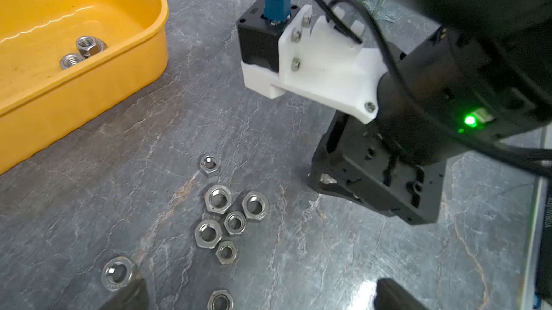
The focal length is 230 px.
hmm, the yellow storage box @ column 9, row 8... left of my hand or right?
left
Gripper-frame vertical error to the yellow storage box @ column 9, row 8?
up 11cm
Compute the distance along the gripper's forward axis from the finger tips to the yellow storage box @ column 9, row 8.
approx. 22cm
